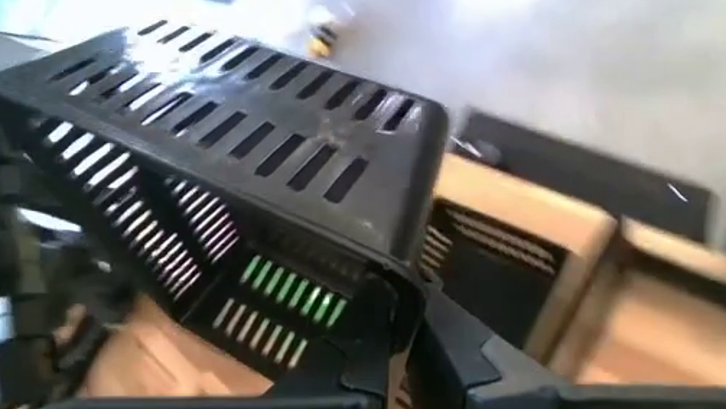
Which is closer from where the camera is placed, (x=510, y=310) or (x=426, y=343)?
(x=426, y=343)

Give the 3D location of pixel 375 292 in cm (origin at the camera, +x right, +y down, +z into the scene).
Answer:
(0.3, 1.8, 9.4)

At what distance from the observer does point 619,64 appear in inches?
49.76

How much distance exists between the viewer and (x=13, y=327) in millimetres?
277

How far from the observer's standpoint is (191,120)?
0.116 m

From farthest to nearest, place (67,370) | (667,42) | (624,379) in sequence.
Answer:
1. (667,42)
2. (67,370)
3. (624,379)

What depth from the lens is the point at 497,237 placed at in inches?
13.57

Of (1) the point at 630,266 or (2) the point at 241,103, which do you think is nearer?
(2) the point at 241,103

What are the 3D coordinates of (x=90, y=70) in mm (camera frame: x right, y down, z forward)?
(-76, -37, 128)

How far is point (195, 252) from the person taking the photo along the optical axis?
0.673 feet

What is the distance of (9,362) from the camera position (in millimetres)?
274

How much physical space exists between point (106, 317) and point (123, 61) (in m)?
0.748

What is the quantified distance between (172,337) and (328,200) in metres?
0.694

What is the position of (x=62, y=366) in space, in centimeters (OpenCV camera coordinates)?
(-49.1, 26.4, 73.6)

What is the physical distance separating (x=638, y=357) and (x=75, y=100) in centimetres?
48.0

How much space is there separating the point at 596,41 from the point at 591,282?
1.229 metres

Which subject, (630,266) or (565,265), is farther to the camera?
(630,266)

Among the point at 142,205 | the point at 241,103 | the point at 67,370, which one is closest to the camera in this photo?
the point at 241,103

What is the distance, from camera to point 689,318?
421 mm

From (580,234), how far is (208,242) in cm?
22.7

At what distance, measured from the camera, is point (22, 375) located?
0.277 meters

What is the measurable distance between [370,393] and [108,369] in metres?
0.836

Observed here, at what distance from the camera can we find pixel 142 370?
27.82 inches
